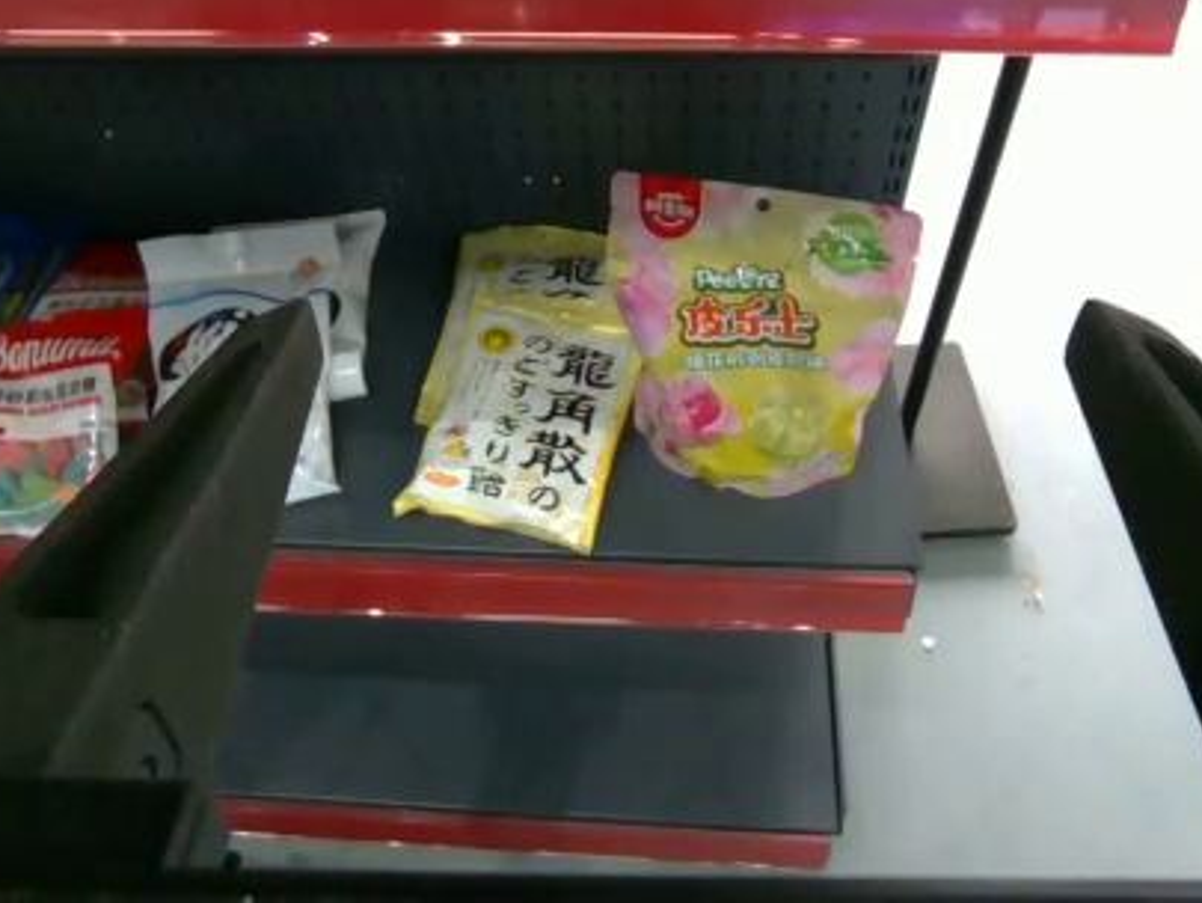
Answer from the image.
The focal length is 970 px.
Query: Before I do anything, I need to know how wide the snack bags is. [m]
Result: ~0.120 m
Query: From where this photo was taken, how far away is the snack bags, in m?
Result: ~0.666 m
